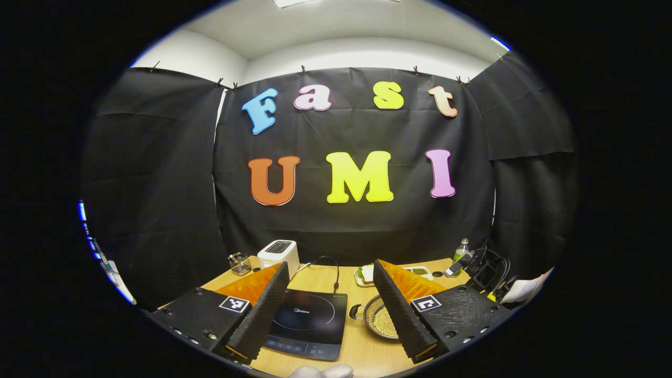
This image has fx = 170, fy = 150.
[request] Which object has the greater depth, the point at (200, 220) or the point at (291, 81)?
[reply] The point at (291, 81).
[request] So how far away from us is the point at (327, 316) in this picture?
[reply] Roughly 35cm.
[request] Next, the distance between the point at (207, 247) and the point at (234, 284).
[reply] Roughly 99cm.
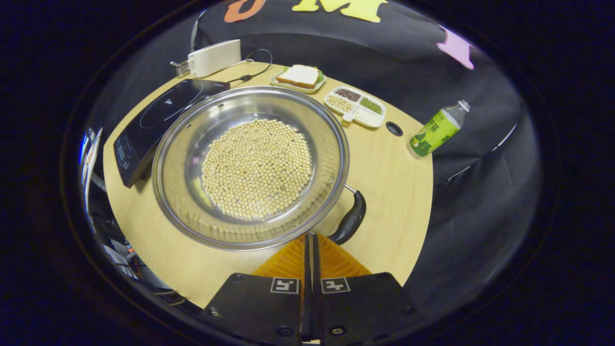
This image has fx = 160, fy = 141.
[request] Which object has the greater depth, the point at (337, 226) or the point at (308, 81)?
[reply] The point at (308, 81).
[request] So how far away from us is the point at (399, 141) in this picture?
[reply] Roughly 34cm.
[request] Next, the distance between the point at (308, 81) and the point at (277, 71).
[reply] Roughly 20cm.
